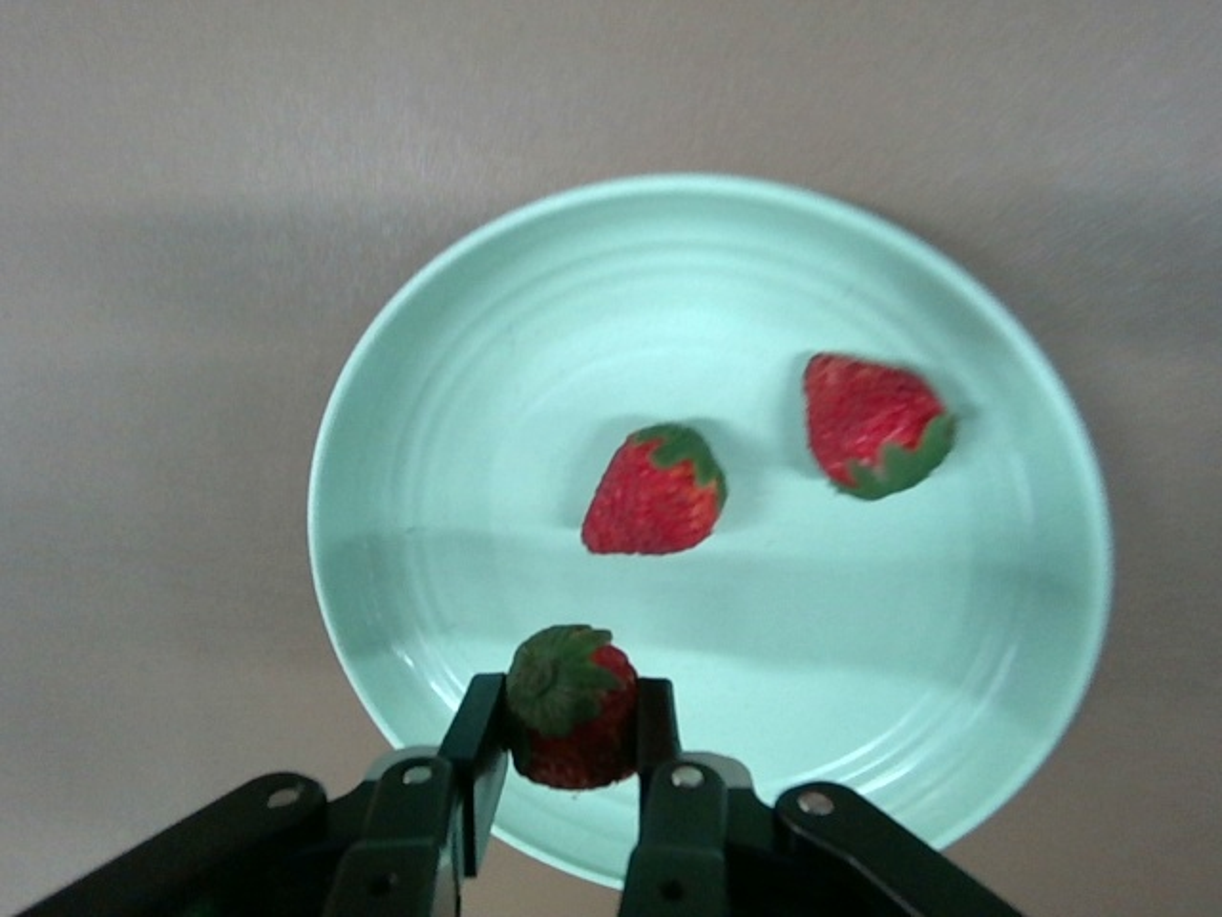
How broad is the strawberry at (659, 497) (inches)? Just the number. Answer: 1.2
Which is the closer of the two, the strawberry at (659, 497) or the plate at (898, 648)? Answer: strawberry
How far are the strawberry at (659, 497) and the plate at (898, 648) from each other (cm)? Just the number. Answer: 8.3
